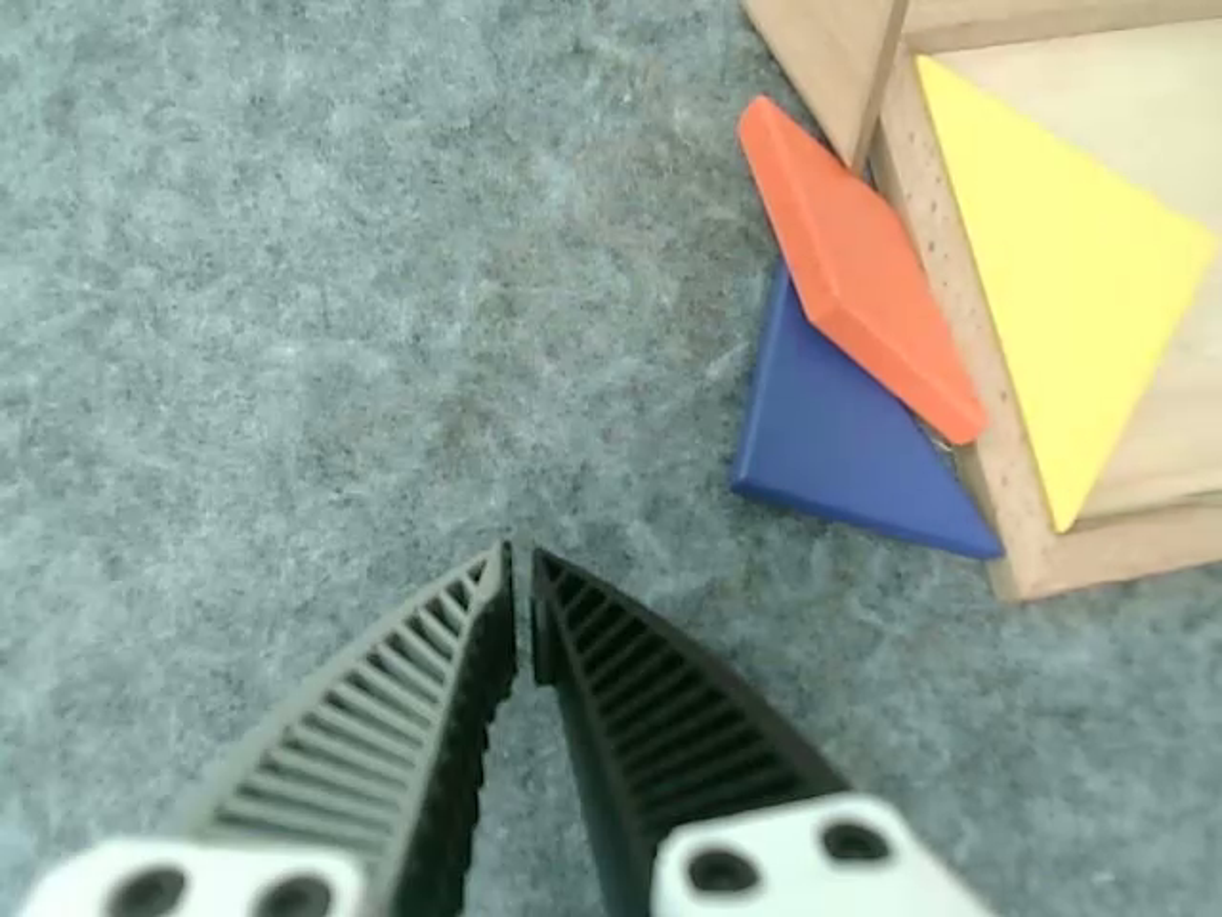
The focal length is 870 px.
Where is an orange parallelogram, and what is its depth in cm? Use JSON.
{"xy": [858, 268], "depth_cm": 14.3}
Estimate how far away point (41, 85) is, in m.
0.150
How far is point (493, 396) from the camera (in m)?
0.144
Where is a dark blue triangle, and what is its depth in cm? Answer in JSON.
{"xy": [842, 440], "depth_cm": 14.1}
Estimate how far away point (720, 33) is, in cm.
16.1
